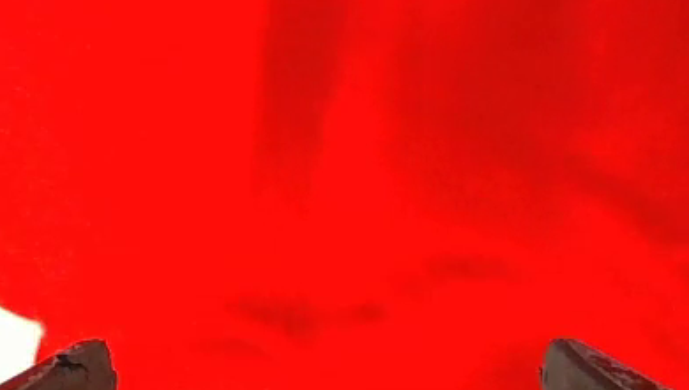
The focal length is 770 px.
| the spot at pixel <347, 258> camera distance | 0.212 meters |
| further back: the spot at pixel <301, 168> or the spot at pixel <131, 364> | the spot at pixel <131, 364> |
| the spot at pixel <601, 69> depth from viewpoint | 0.179 meters |
